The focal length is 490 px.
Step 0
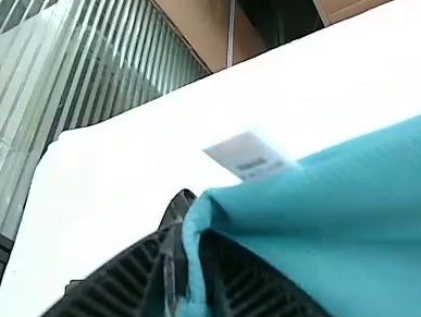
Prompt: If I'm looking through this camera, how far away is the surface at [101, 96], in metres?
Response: About 1.146 meters from the camera.

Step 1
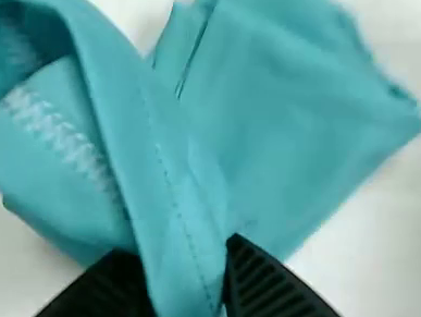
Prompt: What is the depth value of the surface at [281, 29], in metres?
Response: Depth: 0.214 meters.

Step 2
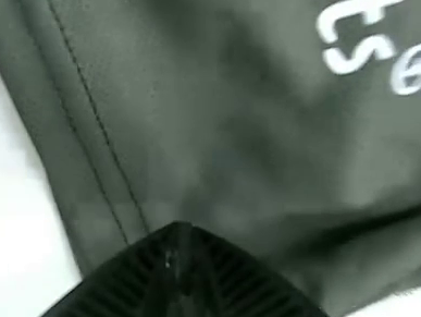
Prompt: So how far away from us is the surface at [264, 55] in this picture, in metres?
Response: The camera is 0.113 meters from the surface at [264, 55].

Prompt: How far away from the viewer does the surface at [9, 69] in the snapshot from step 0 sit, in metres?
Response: I'd estimate 0.944 meters.

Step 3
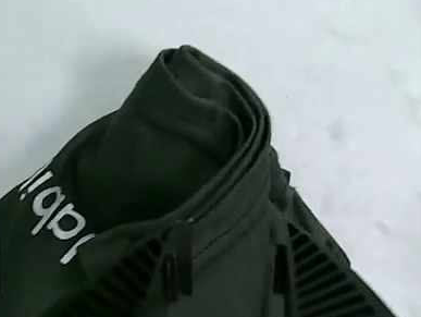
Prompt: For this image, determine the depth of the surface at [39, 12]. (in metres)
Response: The camera is 0.212 meters from the surface at [39, 12].

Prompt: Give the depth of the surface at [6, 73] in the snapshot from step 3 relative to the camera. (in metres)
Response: The camera is 0.216 meters from the surface at [6, 73] in the snapshot from step 3.

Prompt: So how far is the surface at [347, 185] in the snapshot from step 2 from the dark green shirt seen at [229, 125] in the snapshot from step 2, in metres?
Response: approx 0.034 meters

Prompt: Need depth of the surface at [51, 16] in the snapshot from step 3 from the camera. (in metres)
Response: It's about 0.212 meters away.

